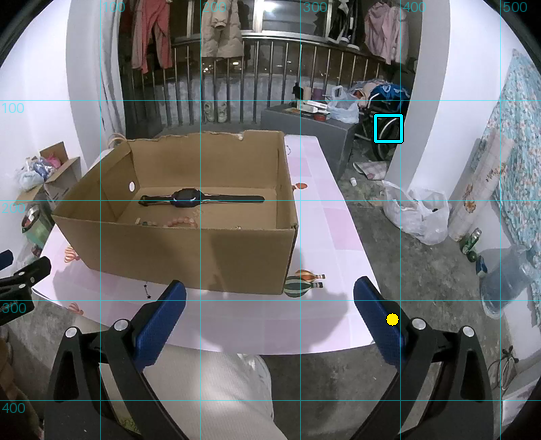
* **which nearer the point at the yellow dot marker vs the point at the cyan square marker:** the point at the yellow dot marker
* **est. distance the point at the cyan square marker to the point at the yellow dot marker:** 1724 millimetres
